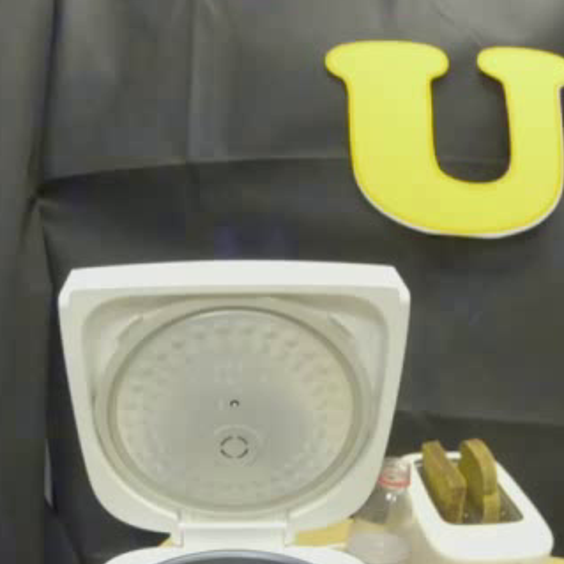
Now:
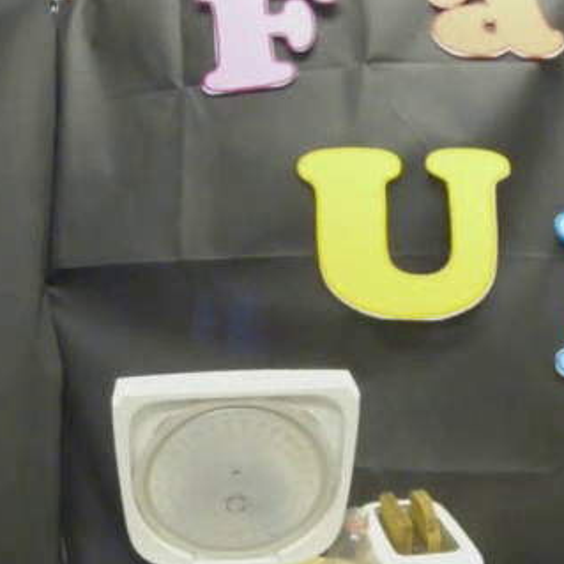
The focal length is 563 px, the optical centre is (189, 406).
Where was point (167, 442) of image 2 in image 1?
[138, 357]
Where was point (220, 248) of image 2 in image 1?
[234, 149]
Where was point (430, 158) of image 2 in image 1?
[482, 55]
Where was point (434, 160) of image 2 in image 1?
[487, 57]
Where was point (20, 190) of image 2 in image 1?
[10, 96]
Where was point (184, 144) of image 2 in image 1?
[195, 42]
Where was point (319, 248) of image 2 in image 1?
[352, 149]
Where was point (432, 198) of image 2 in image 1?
[486, 100]
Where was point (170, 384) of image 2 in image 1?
[143, 276]
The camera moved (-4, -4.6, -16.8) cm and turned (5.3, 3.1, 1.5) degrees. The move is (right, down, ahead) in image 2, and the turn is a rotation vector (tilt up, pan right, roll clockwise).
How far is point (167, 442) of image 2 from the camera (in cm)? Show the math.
Same point in image 1: (138, 357)
Lens distortion: too large to triangulate
Depth by eye: about 61.7 cm
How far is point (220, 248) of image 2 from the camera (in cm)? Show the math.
Same point in image 1: (234, 149)
Lens distortion: too large to triangulate
Depth by eye: about 103.1 cm
